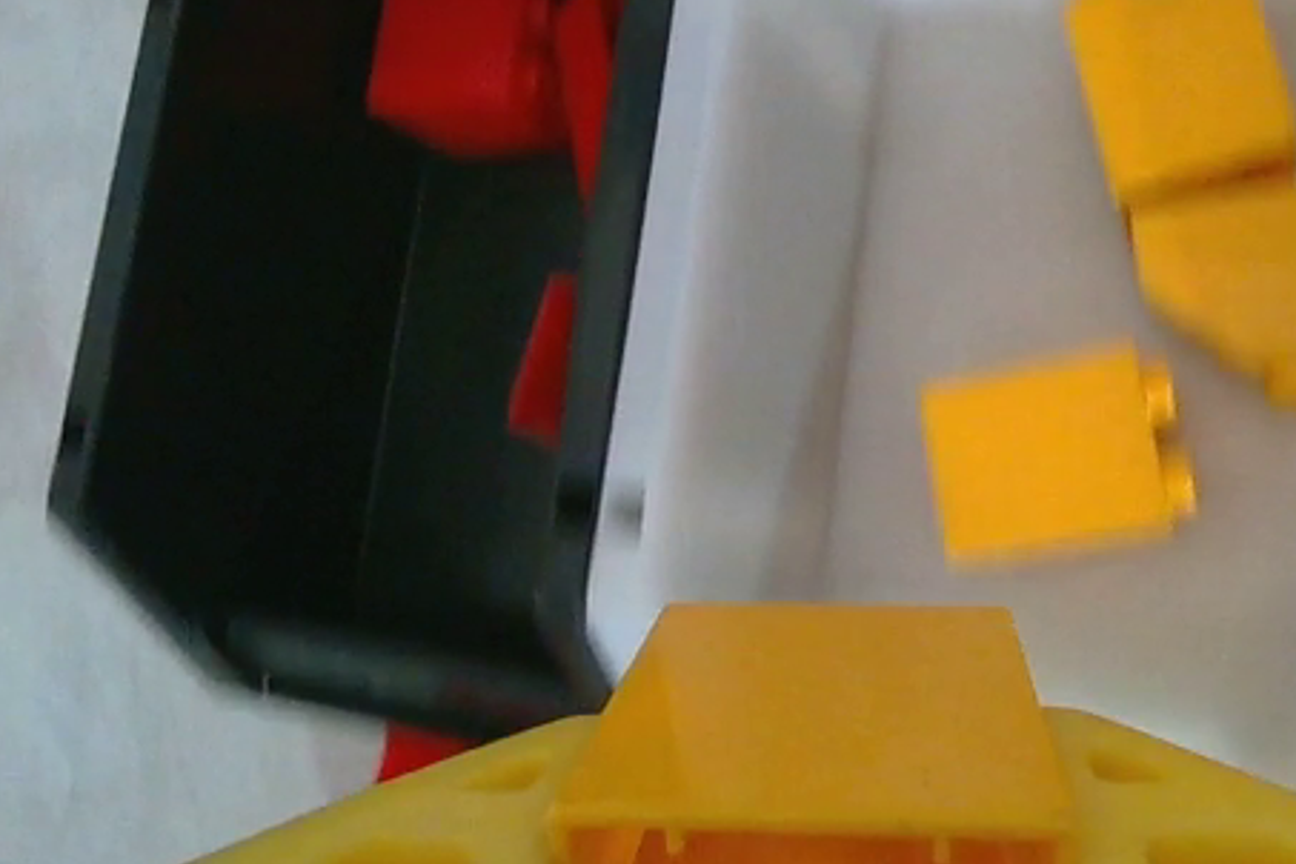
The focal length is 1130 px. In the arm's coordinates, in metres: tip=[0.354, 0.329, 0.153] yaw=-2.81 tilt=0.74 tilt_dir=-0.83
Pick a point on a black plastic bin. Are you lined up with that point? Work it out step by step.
Black plastic bin: pixel (296, 464)
Where the gripper would land if lowered vertically: (811, 777)
Error right in the picture ~ -0.164 m
Error up in the picture ~ 0.045 m
Picture right, in the arm's axes = (cos(yaw), sin(yaw)) = (cos(-2.81), sin(-2.81)) = (-0.946, -0.326)
Picture up, in the arm's axes = (-sin(yaw), cos(yaw)) = (0.326, -0.946)
Move = error right * picture right + error up * picture up = -0.164 * (-0.946, -0.326) + 0.045 * (0.326, -0.946) = (0.170, 0.011) m
Target = tip + move = (0.354, 0.329) + (0.170, 0.011) = (0.524, 0.340) m
Distance to move = sqrt(0.170**2 + 0.011**2) = 0.170 m
Lined up (within 0.02 m)? 0.170 >= 0.02, so no
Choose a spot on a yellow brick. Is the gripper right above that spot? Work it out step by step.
Yellow brick: pixel (1180, 64)
Where the gripper would land if lowered vertically: (811, 777)
Error right in the picture ~ 0.034 m
Error up in the picture ~ 0.104 m
Picture right, in the arm's axes = (cos(yaw), sin(yaw)) = (cos(-2.81), sin(-2.81)) = (-0.946, -0.326)
Picture up, in the arm's axes = (-sin(yaw), cos(yaw)) = (0.326, -0.946)
Move = error right * picture right + error up * picture up = 0.034 * (-0.946, -0.326) + 0.104 * (0.326, -0.946) = (0.002, -0.109) m
Target = tip + move = (0.354, 0.329) + (0.002, -0.109) = (0.356, 0.220) m
Distance to move = sqrt(0.002**2 + (-0.109)**2) = 0.109 m
Lined up (within 0.02 m)? 0.109 >= 0.02, so no
